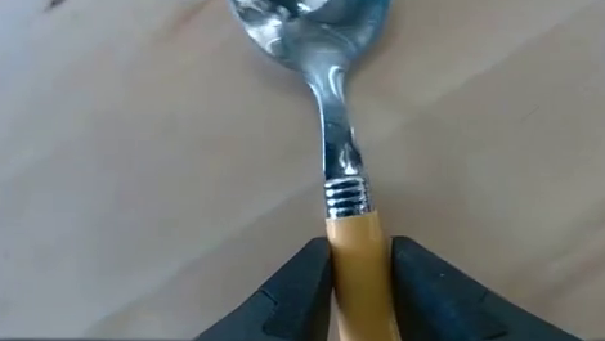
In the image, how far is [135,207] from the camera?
3.76 inches

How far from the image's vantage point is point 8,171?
9.7 centimetres

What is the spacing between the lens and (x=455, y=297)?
0.230 ft

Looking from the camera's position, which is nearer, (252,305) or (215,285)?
(252,305)

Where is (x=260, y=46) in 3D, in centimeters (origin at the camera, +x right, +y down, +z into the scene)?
(-0.9, -2.6, 8.8)

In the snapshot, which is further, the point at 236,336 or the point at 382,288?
the point at 382,288

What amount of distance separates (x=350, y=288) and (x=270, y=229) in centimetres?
2.2

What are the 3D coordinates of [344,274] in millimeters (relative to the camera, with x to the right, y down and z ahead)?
(9, 22, 87)

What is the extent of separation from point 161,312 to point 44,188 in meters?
0.038

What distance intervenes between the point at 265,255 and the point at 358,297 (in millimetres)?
23

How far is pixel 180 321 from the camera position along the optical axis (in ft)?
0.312

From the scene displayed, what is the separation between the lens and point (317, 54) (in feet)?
0.286

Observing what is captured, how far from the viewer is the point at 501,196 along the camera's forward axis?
0.298ft

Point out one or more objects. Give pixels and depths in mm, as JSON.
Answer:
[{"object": "spoon", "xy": [330, 92], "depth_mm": 87}]

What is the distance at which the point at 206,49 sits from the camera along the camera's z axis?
9.3 cm

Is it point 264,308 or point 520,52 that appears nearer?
point 264,308

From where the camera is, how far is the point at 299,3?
0.087 meters

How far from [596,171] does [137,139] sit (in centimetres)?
10.3
